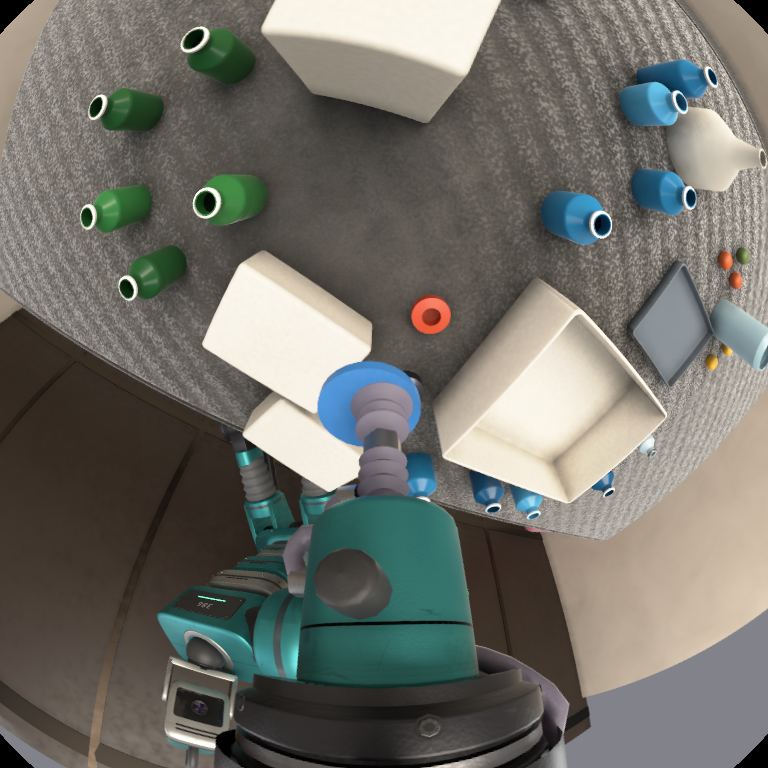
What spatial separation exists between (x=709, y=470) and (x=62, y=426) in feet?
10.460

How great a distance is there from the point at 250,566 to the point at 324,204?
68.2 centimetres

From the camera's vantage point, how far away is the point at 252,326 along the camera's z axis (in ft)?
0.852

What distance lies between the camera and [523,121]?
0.199m

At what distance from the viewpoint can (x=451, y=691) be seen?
29 mm

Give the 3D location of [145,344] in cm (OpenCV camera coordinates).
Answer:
(-31.7, -5.2, 33.0)

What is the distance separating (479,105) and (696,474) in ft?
6.888

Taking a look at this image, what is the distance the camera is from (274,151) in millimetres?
219

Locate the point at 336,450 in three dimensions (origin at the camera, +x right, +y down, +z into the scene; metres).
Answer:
(-0.057, 0.080, 0.366)

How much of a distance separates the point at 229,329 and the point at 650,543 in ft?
7.204

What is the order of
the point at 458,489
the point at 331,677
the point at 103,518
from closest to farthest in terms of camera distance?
the point at 331,677
the point at 458,489
the point at 103,518

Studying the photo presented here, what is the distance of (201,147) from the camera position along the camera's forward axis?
20.6 centimetres

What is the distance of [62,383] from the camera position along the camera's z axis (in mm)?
883

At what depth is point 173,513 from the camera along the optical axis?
0.905m

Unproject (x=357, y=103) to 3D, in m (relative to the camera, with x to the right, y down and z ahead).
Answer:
(-0.023, -0.246, 0.196)

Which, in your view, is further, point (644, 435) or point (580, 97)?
point (644, 435)

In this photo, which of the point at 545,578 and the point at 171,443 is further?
the point at 545,578

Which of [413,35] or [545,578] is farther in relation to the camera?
[545,578]

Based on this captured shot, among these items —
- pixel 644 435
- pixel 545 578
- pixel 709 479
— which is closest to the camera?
pixel 644 435

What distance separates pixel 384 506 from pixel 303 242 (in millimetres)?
275

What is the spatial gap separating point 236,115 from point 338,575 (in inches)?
13.49

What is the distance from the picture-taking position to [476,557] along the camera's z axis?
1534 mm

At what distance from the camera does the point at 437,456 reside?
44.9 centimetres
